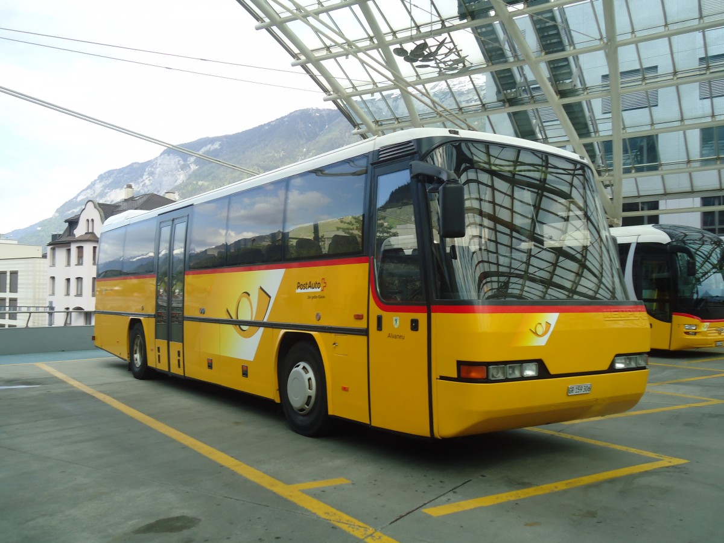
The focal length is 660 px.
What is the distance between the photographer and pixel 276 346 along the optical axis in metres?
8.04

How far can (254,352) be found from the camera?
28.2 feet

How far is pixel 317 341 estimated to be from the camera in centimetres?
724

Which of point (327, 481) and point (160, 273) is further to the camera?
point (160, 273)

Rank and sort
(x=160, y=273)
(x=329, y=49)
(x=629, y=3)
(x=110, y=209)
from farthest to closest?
1. (x=110, y=209)
2. (x=329, y=49)
3. (x=629, y=3)
4. (x=160, y=273)

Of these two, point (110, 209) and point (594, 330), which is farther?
point (110, 209)

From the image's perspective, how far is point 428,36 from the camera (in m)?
23.4

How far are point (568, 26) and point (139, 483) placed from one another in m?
20.8

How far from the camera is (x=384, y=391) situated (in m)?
6.18

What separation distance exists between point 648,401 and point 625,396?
4.18 metres

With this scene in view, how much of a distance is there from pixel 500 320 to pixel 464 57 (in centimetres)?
2070

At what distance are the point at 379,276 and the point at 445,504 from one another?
2.23 m

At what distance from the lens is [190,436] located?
24.8 feet

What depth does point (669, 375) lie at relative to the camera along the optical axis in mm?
13320

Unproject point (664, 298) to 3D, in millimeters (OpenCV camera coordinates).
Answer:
(7729, 686, 16953)

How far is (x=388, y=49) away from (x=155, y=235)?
581 inches

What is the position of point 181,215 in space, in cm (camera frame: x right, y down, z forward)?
(-308, -96, 1132)

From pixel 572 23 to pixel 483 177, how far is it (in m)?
18.4

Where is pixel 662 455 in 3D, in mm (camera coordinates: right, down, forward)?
(2956, 1806, 6523)

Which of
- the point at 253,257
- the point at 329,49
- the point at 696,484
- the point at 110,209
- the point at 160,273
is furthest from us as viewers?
the point at 110,209

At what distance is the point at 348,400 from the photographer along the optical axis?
6660mm

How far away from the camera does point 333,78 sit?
26766 millimetres

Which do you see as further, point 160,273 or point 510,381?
point 160,273
